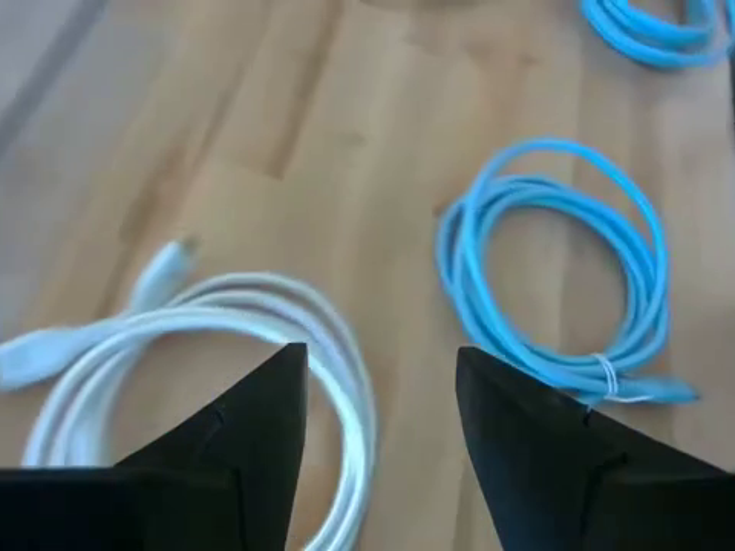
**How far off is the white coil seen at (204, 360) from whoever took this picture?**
8.8 inches

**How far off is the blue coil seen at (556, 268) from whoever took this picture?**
12.2 inches

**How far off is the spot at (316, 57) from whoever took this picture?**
12.2 inches

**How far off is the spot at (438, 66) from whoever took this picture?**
13.4 inches

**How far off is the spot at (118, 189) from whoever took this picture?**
9.5 inches

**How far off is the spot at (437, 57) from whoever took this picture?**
13.5 inches

